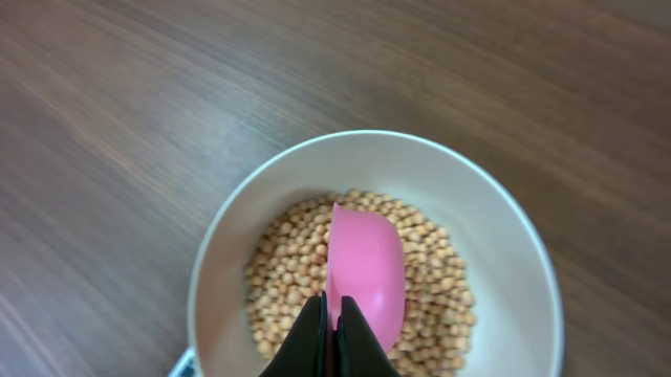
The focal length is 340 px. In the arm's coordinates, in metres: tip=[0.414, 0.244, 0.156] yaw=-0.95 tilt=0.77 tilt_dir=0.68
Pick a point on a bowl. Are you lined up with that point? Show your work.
Bowl: pixel (381, 161)
Going straight down, the gripper lands at: (346, 310)
Gap right in the image ≈ 0.023 m
Gap up in the image ≈ 0.082 m
Image right, in the arm's axes = (cos(yaw), sin(yaw)) = (cos(-0.95), sin(-0.95)) = (0.582, -0.813)
Image up, in the arm's axes = (-sin(yaw), cos(yaw)) = (0.813, 0.582)
Move = gap right * image right + gap up * image up = 0.023 * (0.582, -0.813) + 0.082 * (0.813, 0.582) = (0.080, 0.029) m
Goal = tip + move = (0.414, 0.244) + (0.080, 0.029) = (0.494, 0.273) m
Distance to move = sqrt(0.080^2 + 0.029^2) = 0.085 m
Lined up (within 0.02 m)? 0.085 >= 0.02, so no
